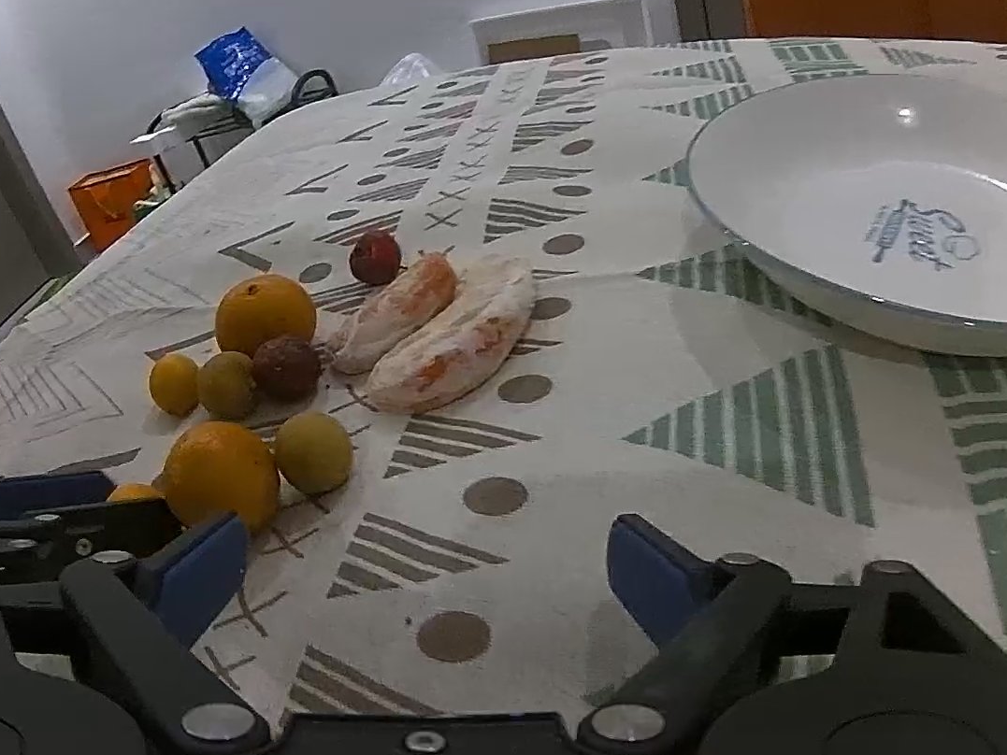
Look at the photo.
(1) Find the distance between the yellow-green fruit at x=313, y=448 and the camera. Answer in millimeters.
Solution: 216 mm.
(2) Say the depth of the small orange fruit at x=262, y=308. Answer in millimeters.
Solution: 277 mm.
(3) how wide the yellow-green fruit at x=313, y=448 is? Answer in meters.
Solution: 0.025 m.
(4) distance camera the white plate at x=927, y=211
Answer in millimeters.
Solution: 237 mm.
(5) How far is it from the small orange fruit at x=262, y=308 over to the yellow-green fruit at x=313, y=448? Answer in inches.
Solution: 3.3 in.
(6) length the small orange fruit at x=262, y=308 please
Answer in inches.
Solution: 1.6 in.
